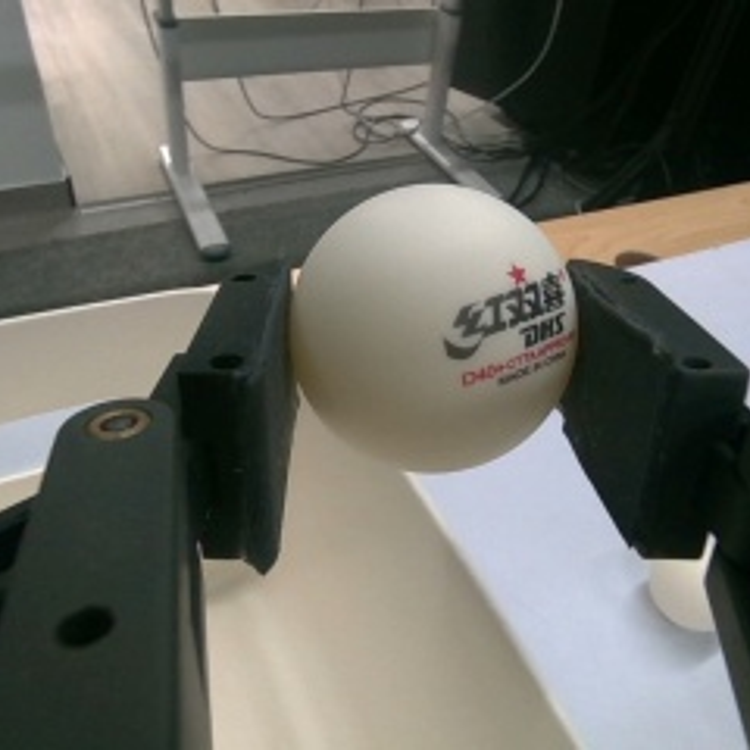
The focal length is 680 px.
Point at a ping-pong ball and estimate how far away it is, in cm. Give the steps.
Position in the image: (432, 329)
Edge pixels: (434, 185), (434, 470)
Size in pixels = 470 - 185 = 285 px
Physical size ≈ 4.4 cm
Depth = focal length × physical size / size in pixels = 680 × 4.4 / 285 = 10.5 cm
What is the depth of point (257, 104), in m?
2.23
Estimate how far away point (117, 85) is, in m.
2.20
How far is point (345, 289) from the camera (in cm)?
10.0
